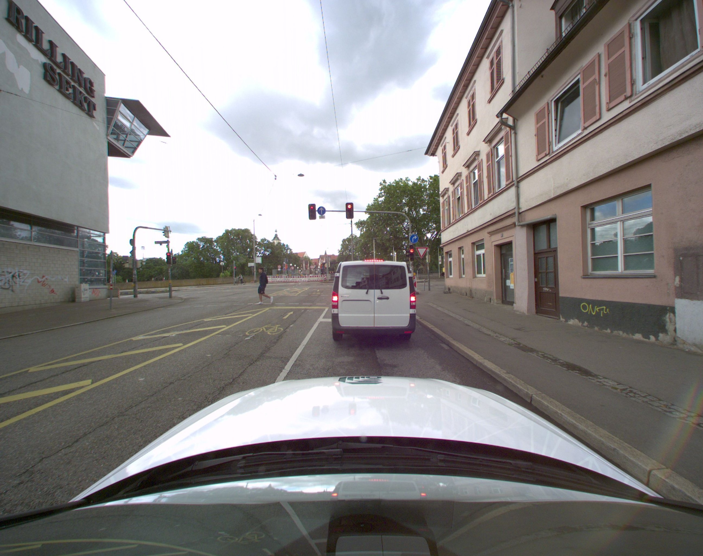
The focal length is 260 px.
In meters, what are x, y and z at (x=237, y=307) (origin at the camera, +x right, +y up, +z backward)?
(-5.51, -1.40, -12.19)

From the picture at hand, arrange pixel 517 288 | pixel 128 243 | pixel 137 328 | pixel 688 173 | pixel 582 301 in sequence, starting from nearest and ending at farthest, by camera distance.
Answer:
pixel 688 173
pixel 582 301
pixel 137 328
pixel 517 288
pixel 128 243

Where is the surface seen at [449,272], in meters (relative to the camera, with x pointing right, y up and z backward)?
(6.66, 0.29, -18.90)

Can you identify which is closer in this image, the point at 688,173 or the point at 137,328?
the point at 688,173

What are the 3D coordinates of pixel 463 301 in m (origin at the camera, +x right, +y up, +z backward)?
(5.27, -1.20, -12.90)

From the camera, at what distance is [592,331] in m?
6.34

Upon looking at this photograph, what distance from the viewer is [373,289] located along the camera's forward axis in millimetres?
5549

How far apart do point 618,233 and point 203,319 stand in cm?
1204

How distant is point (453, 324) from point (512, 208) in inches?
212

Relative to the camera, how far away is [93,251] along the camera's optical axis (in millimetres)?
18246

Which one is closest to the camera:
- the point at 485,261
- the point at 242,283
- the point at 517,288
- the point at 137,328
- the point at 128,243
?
the point at 137,328

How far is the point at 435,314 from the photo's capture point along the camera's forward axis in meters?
9.19

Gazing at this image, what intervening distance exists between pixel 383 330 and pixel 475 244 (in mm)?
10590

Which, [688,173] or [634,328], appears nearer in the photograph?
[688,173]

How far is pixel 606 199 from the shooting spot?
6.26 meters

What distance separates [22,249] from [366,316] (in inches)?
751

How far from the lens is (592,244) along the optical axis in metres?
6.83

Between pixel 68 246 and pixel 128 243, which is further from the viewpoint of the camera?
pixel 128 243

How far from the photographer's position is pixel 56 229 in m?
15.4

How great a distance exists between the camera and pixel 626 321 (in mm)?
5714

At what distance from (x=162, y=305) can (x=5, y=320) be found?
5.37m

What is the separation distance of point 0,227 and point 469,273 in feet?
76.0

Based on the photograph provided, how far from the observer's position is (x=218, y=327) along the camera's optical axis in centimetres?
781
